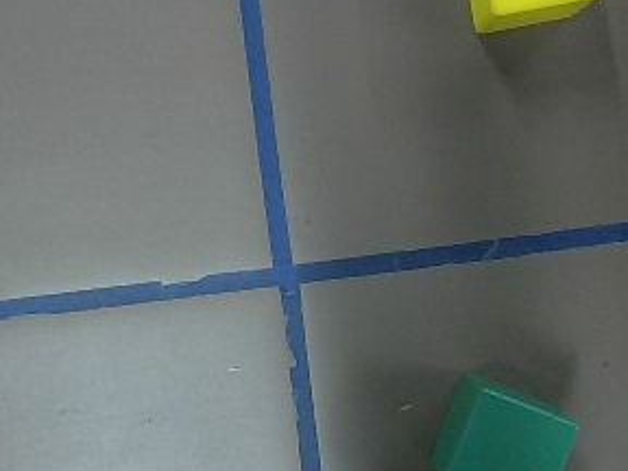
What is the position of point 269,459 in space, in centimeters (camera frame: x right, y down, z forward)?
(-2.2, 11.2, 50.2)

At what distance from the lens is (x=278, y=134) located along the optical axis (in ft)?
1.64

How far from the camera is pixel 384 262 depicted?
1.646ft

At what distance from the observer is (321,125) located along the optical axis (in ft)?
1.64

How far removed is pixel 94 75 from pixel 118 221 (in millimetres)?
73

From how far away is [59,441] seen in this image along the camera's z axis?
0.50m

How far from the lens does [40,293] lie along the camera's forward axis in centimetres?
49.8

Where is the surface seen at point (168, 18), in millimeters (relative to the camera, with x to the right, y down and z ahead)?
(-71, -106, 497)

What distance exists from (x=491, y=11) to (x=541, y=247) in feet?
0.40

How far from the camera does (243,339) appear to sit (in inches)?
19.72

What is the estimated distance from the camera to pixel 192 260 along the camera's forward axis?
1.639 feet

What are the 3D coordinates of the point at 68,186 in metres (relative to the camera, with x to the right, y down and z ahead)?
(-0.121, -0.024, 0.498)

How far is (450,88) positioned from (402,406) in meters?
0.16

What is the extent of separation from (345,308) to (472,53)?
140mm

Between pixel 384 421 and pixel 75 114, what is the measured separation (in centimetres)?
21.6

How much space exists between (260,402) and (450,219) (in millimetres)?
131

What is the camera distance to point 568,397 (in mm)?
505

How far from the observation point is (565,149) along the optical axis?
50.3cm
